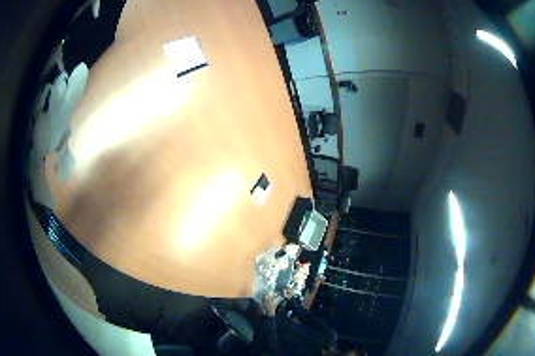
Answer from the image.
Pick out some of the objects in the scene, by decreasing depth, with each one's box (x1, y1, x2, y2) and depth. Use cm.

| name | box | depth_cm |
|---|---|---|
| black office chair | [307, 109, 339, 139] | 263.7 |
| small black device | [251, 173, 269, 194] | 88.0 |

